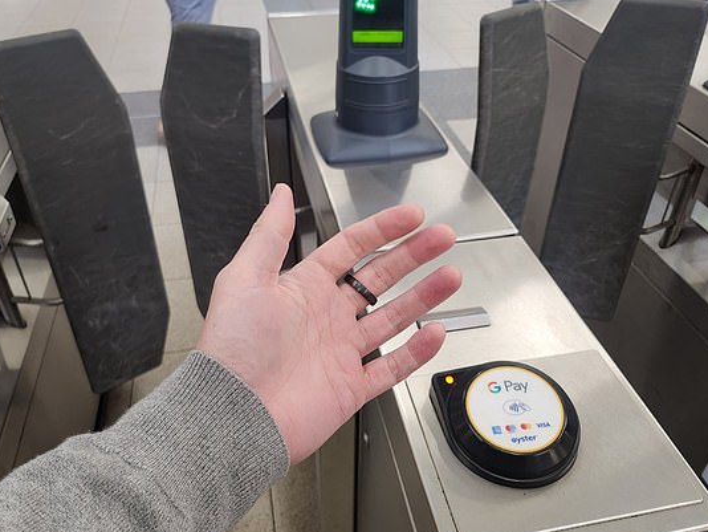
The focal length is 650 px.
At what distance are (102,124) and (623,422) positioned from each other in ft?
2.93

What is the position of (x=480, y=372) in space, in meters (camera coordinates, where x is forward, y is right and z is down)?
(0.60, 0.12, 0.10)

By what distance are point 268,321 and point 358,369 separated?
0.36ft

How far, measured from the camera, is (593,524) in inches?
20.2

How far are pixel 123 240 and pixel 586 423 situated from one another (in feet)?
2.91

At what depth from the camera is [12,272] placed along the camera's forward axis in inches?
53.0

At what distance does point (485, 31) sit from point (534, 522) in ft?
2.33

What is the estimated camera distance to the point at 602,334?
1.60 metres

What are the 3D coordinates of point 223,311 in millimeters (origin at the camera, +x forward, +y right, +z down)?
(618, -125, 43)

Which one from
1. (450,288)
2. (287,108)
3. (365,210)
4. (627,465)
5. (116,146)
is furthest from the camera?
(287,108)

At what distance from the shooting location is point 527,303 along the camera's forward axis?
71 centimetres

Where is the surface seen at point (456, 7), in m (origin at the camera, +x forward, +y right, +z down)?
(4.34, 0.69, -1.75)

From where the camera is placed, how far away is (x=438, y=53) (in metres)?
3.60

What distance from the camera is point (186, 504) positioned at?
20.6 inches

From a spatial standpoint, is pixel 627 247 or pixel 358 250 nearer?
pixel 358 250

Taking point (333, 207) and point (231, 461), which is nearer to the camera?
point (231, 461)

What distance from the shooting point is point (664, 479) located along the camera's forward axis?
1.77 ft

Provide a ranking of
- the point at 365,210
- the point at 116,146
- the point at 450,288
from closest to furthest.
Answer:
the point at 450,288
the point at 365,210
the point at 116,146

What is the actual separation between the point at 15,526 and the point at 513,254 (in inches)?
22.8

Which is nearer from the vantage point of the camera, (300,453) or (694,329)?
(300,453)

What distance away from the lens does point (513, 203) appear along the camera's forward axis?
1135 millimetres

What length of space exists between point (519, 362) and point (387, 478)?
0.20m

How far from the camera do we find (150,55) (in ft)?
11.7
